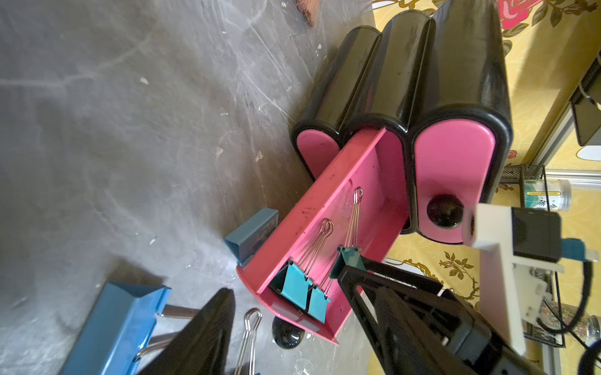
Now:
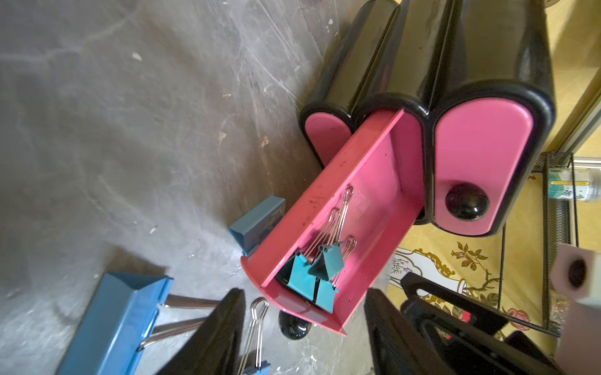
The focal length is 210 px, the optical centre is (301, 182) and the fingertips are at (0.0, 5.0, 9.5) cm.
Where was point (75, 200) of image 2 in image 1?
[83, 212]
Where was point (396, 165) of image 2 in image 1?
[381, 178]
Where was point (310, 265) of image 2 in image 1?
[302, 274]
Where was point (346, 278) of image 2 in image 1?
[337, 288]
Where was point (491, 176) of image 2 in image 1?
[465, 188]
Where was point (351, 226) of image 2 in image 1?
[341, 236]
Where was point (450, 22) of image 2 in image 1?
[424, 51]
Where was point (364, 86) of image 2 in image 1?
[350, 106]
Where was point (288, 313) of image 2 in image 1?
[282, 319]
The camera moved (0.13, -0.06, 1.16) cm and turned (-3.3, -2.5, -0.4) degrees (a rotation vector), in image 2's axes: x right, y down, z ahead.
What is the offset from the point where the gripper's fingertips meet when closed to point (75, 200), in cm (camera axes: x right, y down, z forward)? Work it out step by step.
Same point in image 1: (83, 212)
Lens distortion: small
Corrected for the turn = (83, 212) rotated by (3.3, 2.5, 0.4) degrees = (102, 197)
Shift in x = 102 − 75 = 27 px
Pixels from centre = 102 − 301 = -199 px
Depth = (focal length × move right − pixels from centre × move ahead) / shift = (210 × 0.13 − (-199) × 1.16) / 27 = (27.3 − (-230.84)) / 27 = 258.14 / 27 = 9.6 cm
Right of the camera = (x − centre x) × depth / focal length = (75 − 301) × 9.6 / 210 = -10.3 cm
Down from the camera = (y − centre y) × depth / focal length = (200 − 182) × 9.6 / 210 = 0.8 cm
From the fingertips = (right, down, depth) − fingertips = (-10.3, 0.8, 9.6) − (0.0, 5.0, 9.5) = (-10.3, -4.2, 0.1) cm
Between the fingers? no
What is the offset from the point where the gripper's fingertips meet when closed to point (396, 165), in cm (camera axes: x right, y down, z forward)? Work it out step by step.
Same point in image 1: (381, 178)
Lens distortion: small
Corrected for the turn = (381, 178) rotated by (3.3, 2.5, 0.4) degrees = (392, 166)
Shift in x = 392 − 396 = -4 px, too small to triangulate
Depth ≈ 24.8 cm
Right of the camera ≈ 11.2 cm
Down from the camera ≈ -1.8 cm
From the fingertips = (right, down, depth) − fingertips = (11.2, -1.8, 24.8) − (0.0, 5.0, 9.5) = (11.2, -6.8, 15.3) cm
Between the fingers? no
